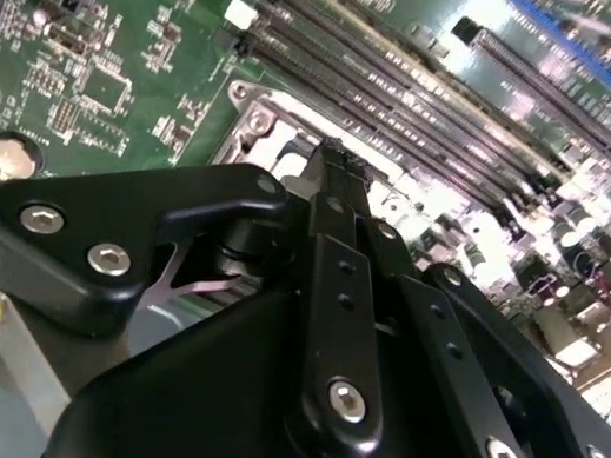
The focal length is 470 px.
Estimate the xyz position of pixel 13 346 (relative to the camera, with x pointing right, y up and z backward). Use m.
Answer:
(-0.045, -0.018, -0.071)

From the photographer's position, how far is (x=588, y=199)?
211mm

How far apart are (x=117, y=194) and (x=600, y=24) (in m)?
0.123

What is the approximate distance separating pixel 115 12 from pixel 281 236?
116 mm

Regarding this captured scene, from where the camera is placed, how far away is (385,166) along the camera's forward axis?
0.652 feet

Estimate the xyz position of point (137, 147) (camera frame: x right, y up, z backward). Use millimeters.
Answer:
(-72, 35, -195)

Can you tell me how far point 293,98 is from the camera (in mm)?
181

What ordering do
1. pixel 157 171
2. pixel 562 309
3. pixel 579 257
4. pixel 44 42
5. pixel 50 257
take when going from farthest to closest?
1. pixel 562 309
2. pixel 579 257
3. pixel 44 42
4. pixel 157 171
5. pixel 50 257

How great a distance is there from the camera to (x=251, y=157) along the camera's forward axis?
0.189m

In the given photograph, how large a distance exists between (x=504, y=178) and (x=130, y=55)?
16.1cm

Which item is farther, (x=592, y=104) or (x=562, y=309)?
(x=562, y=309)

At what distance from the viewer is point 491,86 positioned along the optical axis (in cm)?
18.0

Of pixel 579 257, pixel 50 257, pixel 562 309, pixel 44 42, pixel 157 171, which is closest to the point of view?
pixel 50 257

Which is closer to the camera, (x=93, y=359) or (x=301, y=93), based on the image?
(x=93, y=359)

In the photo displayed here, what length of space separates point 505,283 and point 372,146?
106 mm

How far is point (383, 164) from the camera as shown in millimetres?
198

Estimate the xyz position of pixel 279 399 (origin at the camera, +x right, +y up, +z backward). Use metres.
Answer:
(-0.004, -0.025, -0.068)

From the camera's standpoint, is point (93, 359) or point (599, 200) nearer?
point (93, 359)

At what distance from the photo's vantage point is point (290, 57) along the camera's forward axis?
0.562 feet

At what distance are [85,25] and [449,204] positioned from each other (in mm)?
166

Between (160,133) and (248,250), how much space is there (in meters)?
0.105

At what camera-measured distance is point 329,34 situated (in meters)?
0.166

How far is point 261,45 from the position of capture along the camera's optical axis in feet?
0.546
